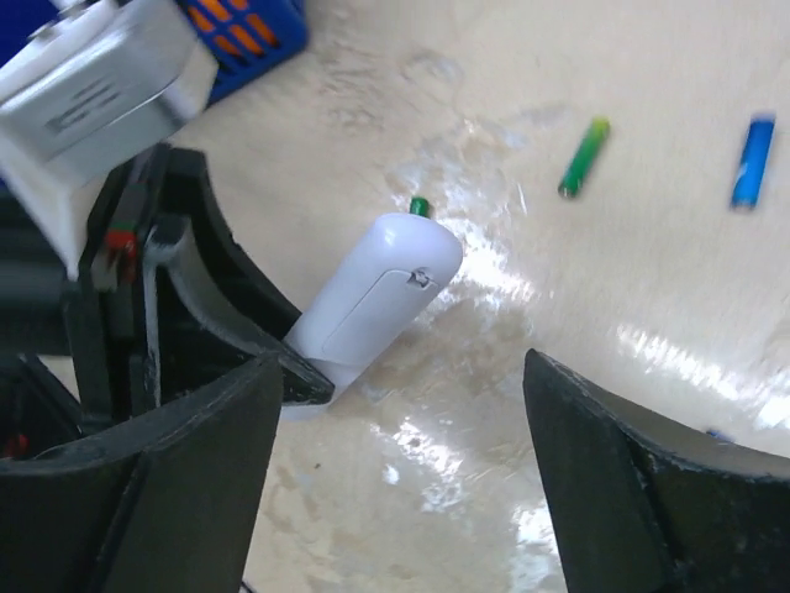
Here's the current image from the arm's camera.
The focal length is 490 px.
Left or right in the image: which way should the blue battery at (760, 130) be moved to line up with the gripper?
left
Is the blue battery at (760, 130) to the left or right of the green battery at (596, 135) in the image?
right
